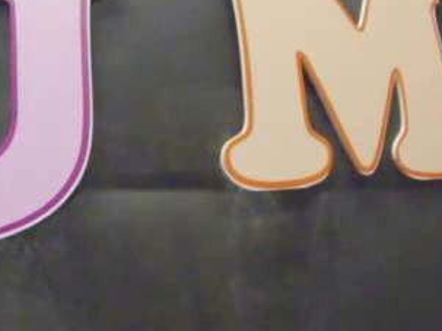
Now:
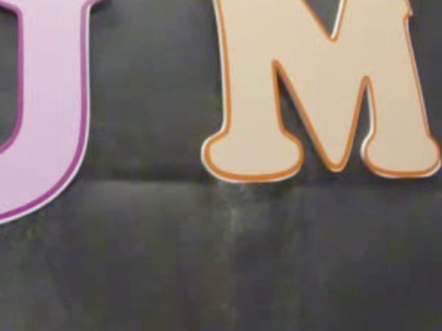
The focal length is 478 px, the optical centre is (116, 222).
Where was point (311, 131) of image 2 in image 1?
[340, 130]
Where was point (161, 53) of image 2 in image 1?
[171, 44]
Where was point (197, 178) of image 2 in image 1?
[215, 186]
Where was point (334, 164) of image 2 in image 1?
[365, 166]
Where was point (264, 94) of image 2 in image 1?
[288, 89]
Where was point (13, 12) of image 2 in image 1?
[5, 2]
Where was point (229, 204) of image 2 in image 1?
[251, 214]
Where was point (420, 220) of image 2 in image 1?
out of view
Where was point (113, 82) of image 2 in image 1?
[118, 77]
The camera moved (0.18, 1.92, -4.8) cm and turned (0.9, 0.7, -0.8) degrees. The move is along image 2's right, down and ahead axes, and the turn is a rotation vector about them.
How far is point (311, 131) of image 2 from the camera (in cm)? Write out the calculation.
Match in image 1: (340, 130)
Lens distortion: too large to triangulate
Depth by eye ≈ 45.4 cm
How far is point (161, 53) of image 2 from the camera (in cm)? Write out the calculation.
Match in image 1: (171, 44)
Lens distortion: too large to triangulate
Depth by eye ≈ 44.9 cm
